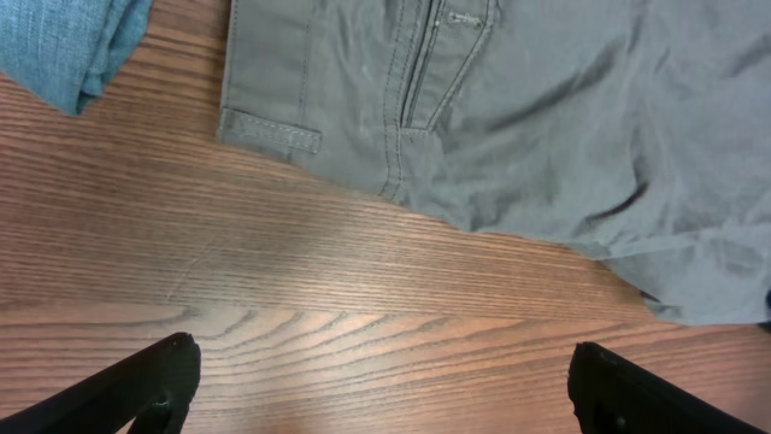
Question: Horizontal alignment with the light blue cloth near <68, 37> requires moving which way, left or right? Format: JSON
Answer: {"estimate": "left"}

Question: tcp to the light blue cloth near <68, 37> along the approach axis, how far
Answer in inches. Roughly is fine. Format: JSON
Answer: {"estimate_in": 4}

